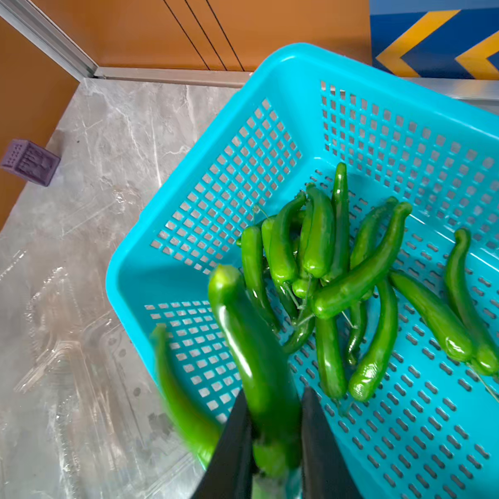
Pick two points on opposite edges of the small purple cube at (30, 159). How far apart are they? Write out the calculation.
Real size ~ 5.8 cm
Edges: (22, 177), (37, 145)
Size in pixels = sqrt((37 - 22)**2 + (177 - 145)**2) = 35 px
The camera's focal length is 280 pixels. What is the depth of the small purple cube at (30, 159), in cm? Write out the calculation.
Depth = focal length * real size / size in pixels = 280 * 5.8 / 35 = 46.4 cm
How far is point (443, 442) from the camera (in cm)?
21.0
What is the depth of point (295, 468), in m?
0.078
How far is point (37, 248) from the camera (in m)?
0.475
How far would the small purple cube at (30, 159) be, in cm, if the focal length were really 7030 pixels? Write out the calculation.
Depth = focal length * real size / size in pixels = 7030 * 5.8 / 35 = 1165.0 cm
